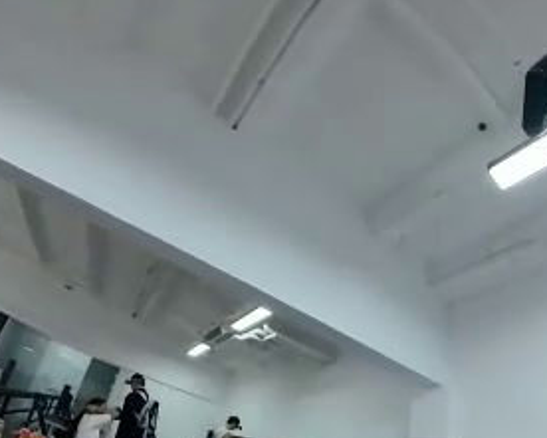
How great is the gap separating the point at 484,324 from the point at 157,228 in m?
3.02

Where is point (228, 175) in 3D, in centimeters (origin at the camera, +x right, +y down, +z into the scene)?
(-32.5, -32.7, 224.4)

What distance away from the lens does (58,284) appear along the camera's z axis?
6.03 meters

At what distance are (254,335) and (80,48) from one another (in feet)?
12.71

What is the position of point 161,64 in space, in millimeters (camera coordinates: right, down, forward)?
(-940, -1379, 2507)

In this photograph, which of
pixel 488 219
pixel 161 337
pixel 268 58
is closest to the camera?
pixel 268 58

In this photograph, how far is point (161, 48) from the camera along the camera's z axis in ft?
7.84

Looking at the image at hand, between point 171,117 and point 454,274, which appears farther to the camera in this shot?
point 454,274

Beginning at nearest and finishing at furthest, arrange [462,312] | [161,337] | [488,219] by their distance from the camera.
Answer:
[488,219]
[462,312]
[161,337]

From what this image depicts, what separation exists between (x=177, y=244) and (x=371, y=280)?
163.7cm

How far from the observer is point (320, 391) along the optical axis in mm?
3955

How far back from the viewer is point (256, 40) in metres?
2.04

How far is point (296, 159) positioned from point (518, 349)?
2604mm

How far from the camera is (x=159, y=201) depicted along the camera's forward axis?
1819 millimetres

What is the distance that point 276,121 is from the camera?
2484mm

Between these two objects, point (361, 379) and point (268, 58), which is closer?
point (268, 58)

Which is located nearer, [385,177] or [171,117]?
[171,117]

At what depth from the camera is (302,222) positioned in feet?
7.78

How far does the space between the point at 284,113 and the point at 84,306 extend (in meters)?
6.44

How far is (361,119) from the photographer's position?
2309 millimetres

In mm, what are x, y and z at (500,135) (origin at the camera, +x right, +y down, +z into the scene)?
(1595, -672, 1914)

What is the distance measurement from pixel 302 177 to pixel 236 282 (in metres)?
1.20

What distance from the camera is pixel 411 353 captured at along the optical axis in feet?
7.41
